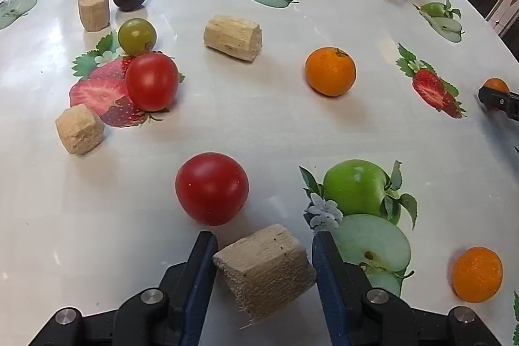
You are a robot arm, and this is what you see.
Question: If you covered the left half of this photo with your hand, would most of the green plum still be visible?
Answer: No

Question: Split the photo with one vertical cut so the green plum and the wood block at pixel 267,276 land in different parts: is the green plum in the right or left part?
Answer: Left

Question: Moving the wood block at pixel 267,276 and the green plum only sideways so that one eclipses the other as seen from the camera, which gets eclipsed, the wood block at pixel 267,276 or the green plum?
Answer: The green plum

